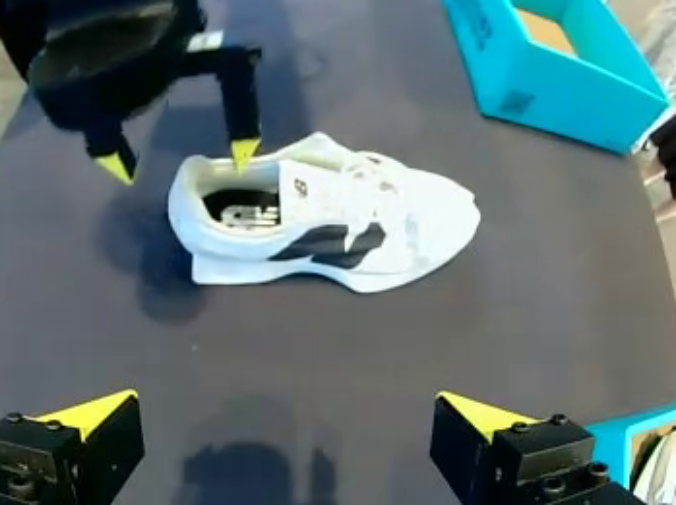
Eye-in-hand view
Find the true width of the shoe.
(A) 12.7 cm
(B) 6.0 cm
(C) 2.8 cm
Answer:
(A)
